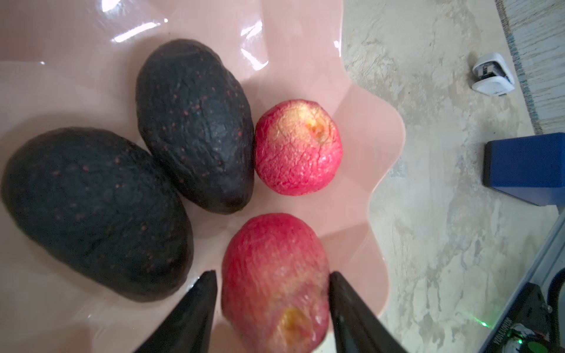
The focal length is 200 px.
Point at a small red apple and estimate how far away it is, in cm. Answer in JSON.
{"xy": [299, 152], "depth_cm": 10.3}
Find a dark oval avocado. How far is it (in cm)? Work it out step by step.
Location: (195, 124)
Edges: (157, 159), (245, 95)
Size in the image = √((245 − 157)² + (159 − 95)²) = 109 px
Physical size ≈ 5.3 cm
Distance from the camera = focal length × physical size ÷ size in the image = 200 × 5.3 ÷ 109 = 9.7 cm
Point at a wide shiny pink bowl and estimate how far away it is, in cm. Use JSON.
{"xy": [75, 47], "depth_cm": 10.4}
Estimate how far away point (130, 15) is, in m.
0.111
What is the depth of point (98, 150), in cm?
8.3
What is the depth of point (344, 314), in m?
0.076
